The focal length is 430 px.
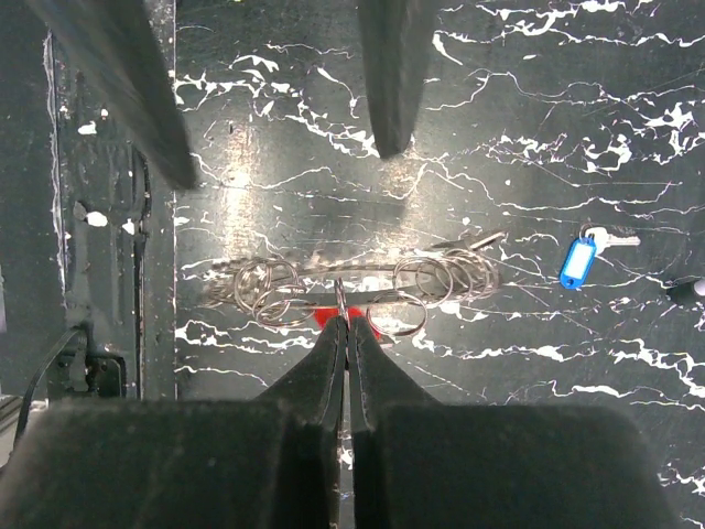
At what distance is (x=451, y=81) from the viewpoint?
1.172 feet

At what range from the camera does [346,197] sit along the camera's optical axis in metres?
0.377

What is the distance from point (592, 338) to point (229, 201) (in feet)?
1.188

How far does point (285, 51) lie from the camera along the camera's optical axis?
349 millimetres

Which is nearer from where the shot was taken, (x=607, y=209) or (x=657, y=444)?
(x=607, y=209)

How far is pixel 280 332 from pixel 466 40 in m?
0.299

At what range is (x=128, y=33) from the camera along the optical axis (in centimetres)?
7.1

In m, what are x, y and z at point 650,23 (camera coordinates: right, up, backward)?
(0.244, 0.201, -0.350)

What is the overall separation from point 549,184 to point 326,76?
0.213 meters

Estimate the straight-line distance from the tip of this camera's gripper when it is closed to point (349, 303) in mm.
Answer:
251

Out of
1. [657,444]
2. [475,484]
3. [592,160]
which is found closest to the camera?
[475,484]

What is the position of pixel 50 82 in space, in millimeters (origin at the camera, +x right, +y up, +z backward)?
(-249, 154, -351)

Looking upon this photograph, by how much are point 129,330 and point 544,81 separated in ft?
1.417

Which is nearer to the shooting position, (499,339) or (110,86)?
(110,86)

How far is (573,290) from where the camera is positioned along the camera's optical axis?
40.1cm

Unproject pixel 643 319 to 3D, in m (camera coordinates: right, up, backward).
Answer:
(0.278, -0.048, -0.409)

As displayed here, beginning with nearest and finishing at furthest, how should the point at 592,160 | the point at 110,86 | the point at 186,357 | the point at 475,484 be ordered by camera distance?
1. the point at 475,484
2. the point at 110,86
3. the point at 592,160
4. the point at 186,357

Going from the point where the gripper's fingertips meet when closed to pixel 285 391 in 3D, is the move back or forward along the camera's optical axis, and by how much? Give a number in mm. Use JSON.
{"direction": "back", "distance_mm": 67}

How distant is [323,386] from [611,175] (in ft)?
1.276

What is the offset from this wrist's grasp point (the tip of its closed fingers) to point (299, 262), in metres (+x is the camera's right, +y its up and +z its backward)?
(-0.047, 0.025, -0.241)

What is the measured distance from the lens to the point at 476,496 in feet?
0.095

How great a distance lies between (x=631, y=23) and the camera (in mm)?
350

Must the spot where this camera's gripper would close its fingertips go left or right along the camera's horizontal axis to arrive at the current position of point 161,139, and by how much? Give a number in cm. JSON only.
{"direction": "left", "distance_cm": 3.6}

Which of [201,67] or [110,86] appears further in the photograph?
[201,67]

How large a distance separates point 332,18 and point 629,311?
0.375 meters

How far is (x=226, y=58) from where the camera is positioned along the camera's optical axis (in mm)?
350

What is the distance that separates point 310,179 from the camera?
37.3cm
